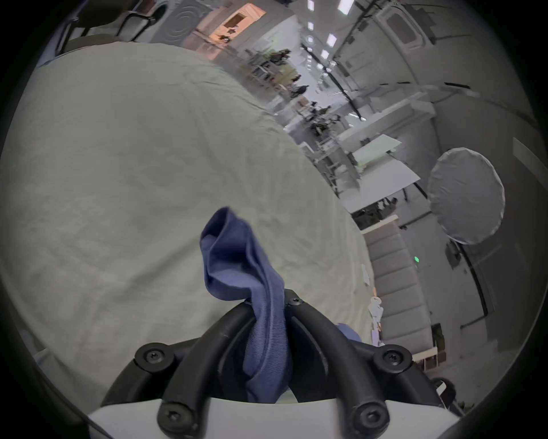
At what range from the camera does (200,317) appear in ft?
0.604

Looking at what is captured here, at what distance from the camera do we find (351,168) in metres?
3.364

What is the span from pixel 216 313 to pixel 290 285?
0.226 m

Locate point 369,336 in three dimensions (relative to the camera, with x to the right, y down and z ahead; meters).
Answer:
(0.529, 0.642, 0.647)

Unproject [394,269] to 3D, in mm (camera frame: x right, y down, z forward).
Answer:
(870, 361, 939)

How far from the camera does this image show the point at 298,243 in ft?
1.621

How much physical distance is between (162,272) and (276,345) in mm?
180

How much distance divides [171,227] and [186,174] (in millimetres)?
116

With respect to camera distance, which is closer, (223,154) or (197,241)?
(197,241)

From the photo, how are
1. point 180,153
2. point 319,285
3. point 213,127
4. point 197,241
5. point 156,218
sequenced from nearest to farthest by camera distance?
1. point 156,218
2. point 197,241
3. point 180,153
4. point 213,127
5. point 319,285

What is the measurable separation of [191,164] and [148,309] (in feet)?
0.886

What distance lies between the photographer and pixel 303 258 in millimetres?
478

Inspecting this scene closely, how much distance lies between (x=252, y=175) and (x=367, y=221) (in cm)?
437.1

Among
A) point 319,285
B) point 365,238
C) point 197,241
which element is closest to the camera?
point 197,241

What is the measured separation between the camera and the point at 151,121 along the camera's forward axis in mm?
238

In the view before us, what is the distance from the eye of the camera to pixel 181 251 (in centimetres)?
21.0

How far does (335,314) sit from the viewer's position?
48.5 centimetres

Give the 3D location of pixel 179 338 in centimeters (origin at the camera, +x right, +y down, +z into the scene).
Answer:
(-12.0, 15.0, 14.7)

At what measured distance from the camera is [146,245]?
0.171 m

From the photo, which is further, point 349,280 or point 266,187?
point 349,280

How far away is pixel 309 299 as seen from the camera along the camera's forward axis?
1.385 feet

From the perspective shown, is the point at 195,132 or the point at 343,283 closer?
the point at 195,132

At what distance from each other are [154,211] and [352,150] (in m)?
6.438
